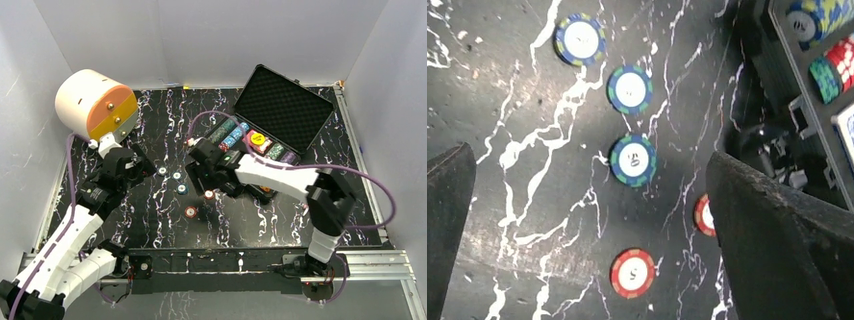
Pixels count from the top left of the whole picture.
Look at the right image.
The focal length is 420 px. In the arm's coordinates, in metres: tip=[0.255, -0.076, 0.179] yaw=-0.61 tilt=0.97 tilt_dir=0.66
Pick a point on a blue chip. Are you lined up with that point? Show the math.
Blue chip: pixel (633, 160)
Spot straight below the gripper: (499, 139)
Error right in the picture: about 0.106 m
Error up in the picture: about -0.017 m
Picture right, in the arm's axes = (cos(yaw), sin(yaw)) = (cos(-0.61), sin(-0.61)) = (0.820, -0.573)
Picture up, in the arm's axes = (-sin(yaw), cos(yaw)) = (0.573, 0.820)
Move = error right * picture right + error up * picture up = 0.106 * (0.820, -0.573) + (-0.017) * (0.573, 0.820) = (0.077, -0.075) m
New position = tip + move = (0.255, -0.076) + (0.077, -0.075) = (0.332, -0.151) m
Length of the move = sqrt(0.077^2 + (-0.075)^2) = 0.107 m
Lined up (within 0.02 m)? 0.107 >= 0.02, so no
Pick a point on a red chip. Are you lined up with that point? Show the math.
Red chip: pixel (633, 273)
Spot straight below the gripper: (499, 139)
Error right in the picture: about 0.110 m
Error up in the picture: about -0.111 m
Picture right, in the arm's axes = (cos(yaw), sin(yaw)) = (cos(-0.61), sin(-0.61)) = (0.820, -0.573)
Picture up, in the arm's axes = (-sin(yaw), cos(yaw)) = (0.573, 0.820)
Move = error right * picture right + error up * picture up = 0.110 * (0.820, -0.573) + (-0.111) * (0.573, 0.820) = (0.027, -0.154) m
New position = tip + move = (0.255, -0.076) + (0.027, -0.154) = (0.282, -0.230) m
Length of the move = sqrt(0.027^2 + (-0.154)^2) = 0.156 m
Lined up (within 0.02 m)? 0.156 >= 0.02, so no
